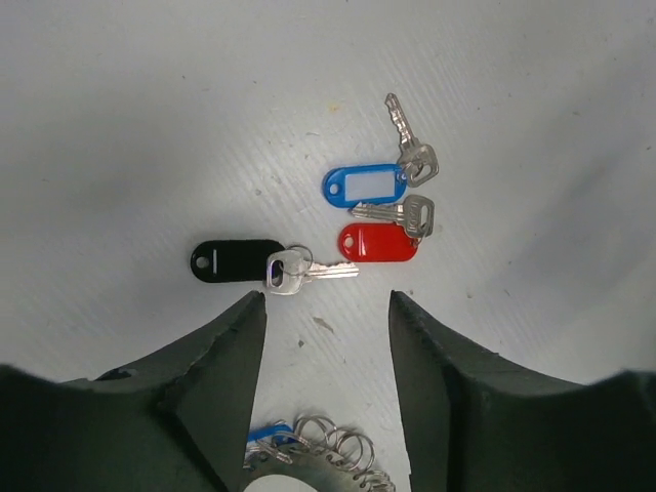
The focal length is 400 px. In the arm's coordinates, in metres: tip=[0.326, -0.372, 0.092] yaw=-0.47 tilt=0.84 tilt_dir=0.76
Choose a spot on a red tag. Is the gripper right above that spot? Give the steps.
Red tag: pixel (363, 241)
Where the gripper would land: (285, 272)
Error right in the image ≈ 0.044 m
Error up in the image ≈ 0.015 m
Image right, in the arm's axes = (cos(yaw), sin(yaw)) = (cos(-0.47), sin(-0.47)) = (0.892, -0.453)
Image up, in the arm's axes = (-sin(yaw), cos(yaw)) = (0.453, 0.892)
Move = error right × image right + error up × image up = 0.044 × (0.892, -0.453) + 0.015 × (0.453, 0.892) = (0.046, -0.007) m
New position = tip + move = (0.326, -0.372) + (0.046, -0.007) = (0.372, -0.379) m
Distance to move = √(0.046² + (-0.007)²) = 0.047 m
Lined up (within 0.02 m)? 0.047 ≥ 0.02, so no
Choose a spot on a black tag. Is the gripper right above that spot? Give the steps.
Black tag: pixel (219, 261)
Where the gripper would land: (285, 272)
Error right in the image ≈ -0.034 m
Error up in the image ≈ 0.007 m
Image right, in the arm's axes = (cos(yaw), sin(yaw)) = (cos(-0.47), sin(-0.47)) = (0.892, -0.453)
Image up, in the arm's axes = (-sin(yaw), cos(yaw)) = (0.453, 0.892)
Move = error right × image right + error up × image up = -0.034 × (0.892, -0.453) + 0.007 × (0.453, 0.892) = (-0.027, 0.022) m
New position = tip + move = (0.326, -0.372) + (-0.027, 0.022) = (0.299, -0.350) m
Distance to move = √((-0.027)² + 0.022²) = 0.035 m
Lined up (within 0.02 m)? 0.035 ≥ 0.02, so no
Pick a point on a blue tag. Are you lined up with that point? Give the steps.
Blue tag: pixel (340, 181)
Where the gripper would land: (285, 272)
Error right in the image ≈ 0.030 m
Error up in the image ≈ 0.048 m
Image right, in the arm's axes = (cos(yaw), sin(yaw)) = (cos(-0.47), sin(-0.47)) = (0.892, -0.453)
Image up, in the arm's axes = (-sin(yaw), cos(yaw)) = (0.453, 0.892)
Move = error right × image right + error up × image up = 0.030 × (0.892, -0.453) + 0.048 × (0.453, 0.892) = (0.049, 0.029) m
New position = tip + move = (0.326, -0.372) + (0.049, 0.029) = (0.375, -0.343) m
Distance to move = √(0.049² + 0.029²) = 0.057 m
Lined up (within 0.02 m)? 0.057 ≥ 0.02, so no
